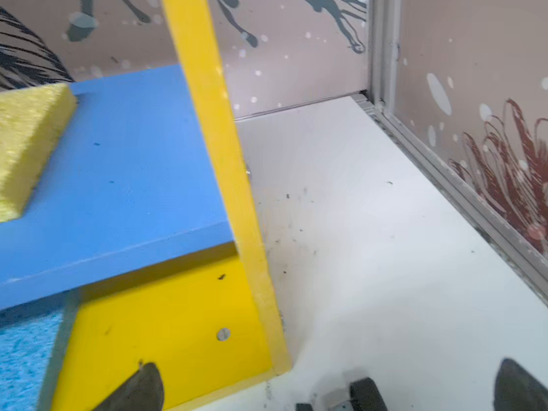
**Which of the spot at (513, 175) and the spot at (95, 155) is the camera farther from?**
The spot at (513, 175)

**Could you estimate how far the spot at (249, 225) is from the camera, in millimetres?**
Roughly 152 millimeters

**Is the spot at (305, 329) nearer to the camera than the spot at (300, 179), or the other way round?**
The spot at (305, 329)

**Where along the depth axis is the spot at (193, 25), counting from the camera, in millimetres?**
Roughly 100 millimeters

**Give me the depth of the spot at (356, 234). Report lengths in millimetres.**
Roughly 319 millimeters

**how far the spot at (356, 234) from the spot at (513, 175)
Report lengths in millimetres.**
Roughly 185 millimeters

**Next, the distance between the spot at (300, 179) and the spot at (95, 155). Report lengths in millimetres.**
Roughly 229 millimeters

